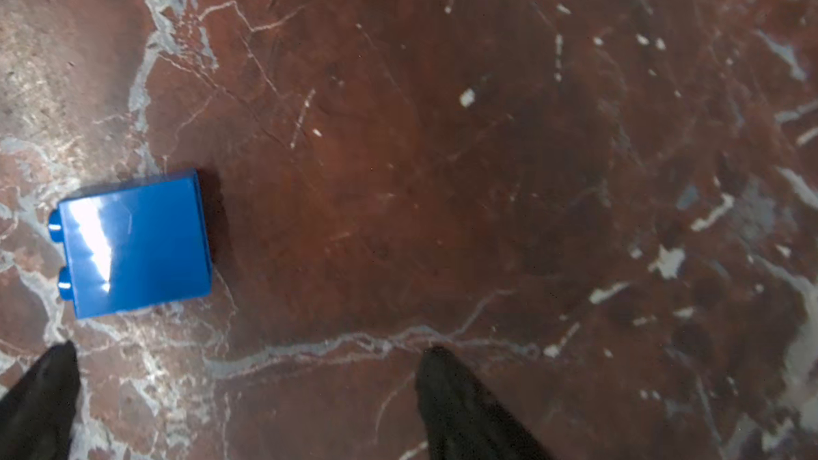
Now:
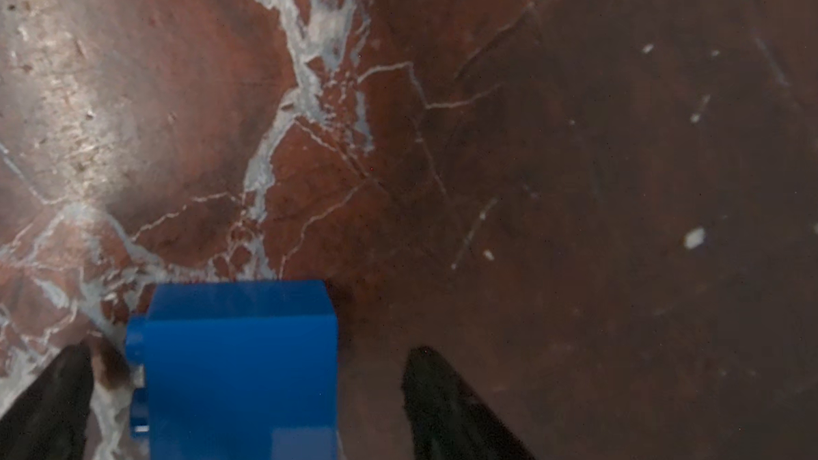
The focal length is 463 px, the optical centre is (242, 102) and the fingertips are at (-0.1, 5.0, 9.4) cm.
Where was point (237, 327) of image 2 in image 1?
[124, 197]
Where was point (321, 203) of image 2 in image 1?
[187, 112]
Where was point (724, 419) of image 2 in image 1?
[521, 234]
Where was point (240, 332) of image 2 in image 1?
[126, 200]
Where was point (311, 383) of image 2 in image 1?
[183, 230]
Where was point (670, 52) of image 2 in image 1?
out of view
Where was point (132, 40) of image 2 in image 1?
[35, 14]
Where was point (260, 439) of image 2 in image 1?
[154, 279]
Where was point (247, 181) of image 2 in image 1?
[131, 103]
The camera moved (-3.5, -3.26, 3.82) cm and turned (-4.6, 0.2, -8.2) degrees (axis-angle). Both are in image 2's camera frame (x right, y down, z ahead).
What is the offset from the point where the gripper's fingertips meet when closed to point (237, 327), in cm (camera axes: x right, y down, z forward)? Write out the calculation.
Match in image 1: (124, 197)
Lens distortion: small
Without the rotation = (124, 197) rotated by (4.6, -0.2, 8.2) degrees = (114, 141)
Disparity in y = 141 - 327 = -186 px
Pixels from centre = 141 - 102 = 39 px
Depth = (focal length * move down - pixels from centre * move ahead) / disparity = (463 * (-3.26) - 39 * 3.82) / (-186) = (-1509.38 - 148.98) / (-186) = -1658.36 / (-186) = 8.9 cm
Right of the camera: about -0.1 cm
Down from the camera: about 4.1 cm
Offset = (right, down, depth) - fingertips = (-0.1, 4.1, 8.9) - (-0.1, 5.0, 9.4) = (0.0, -0.9, -0.5) cm
Between the fingers? maybe
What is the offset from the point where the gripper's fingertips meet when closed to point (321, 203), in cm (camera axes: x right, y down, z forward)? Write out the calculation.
Match in image 1: (187, 112)
Lens distortion: small
Without the rotation = (187, 112) rotated by (4.6, -0.2, 8.2) degrees = (187, 67)
Disparity in y = 67 - 203 = -136 px
Pixels from centre = 67 - 102 = -35 px
Depth = (focal length * move down - pixels from centre * move ahead) / disparity = (463 * (-3.26) - (-35) * 3.82) / (-136) = (-1509.38 - (-133.7)) / (-136) = -1375.68 / (-136) = 10.1 cm
Right of the camera = (x - centre x) * depth / focal length = (321 - 242) * 10.1 / 463 = 1.7 cm
Down from the camera = (y - centre y) * depth / focal length = (203 - 102) * 10.1 / 463 = 2.2 cm
Offset = (right, down, depth) - fingertips = (1.7, 2.2, 10.1) - (-0.1, 5.0, 9.4) = (1.8, -2.8, 0.7) cm
Between the fingers? no
